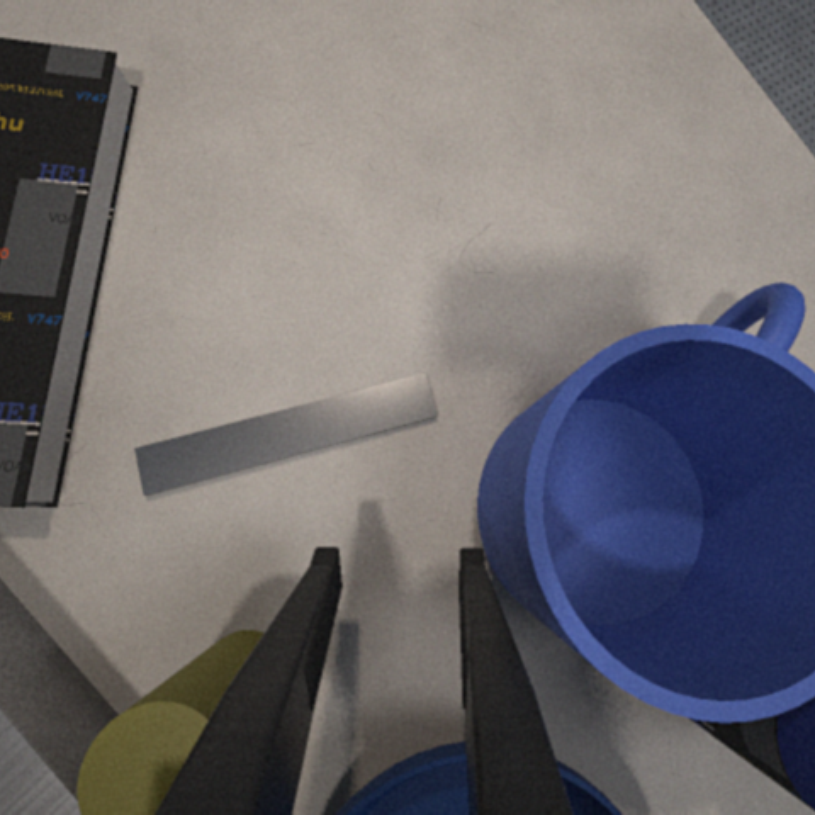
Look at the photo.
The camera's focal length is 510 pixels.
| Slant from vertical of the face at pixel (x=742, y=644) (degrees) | 0 |
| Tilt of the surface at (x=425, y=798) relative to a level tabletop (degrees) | 0 |
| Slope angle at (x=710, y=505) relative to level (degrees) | 88 |
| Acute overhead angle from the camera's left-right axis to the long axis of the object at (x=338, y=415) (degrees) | 15 |
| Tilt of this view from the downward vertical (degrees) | 11 |
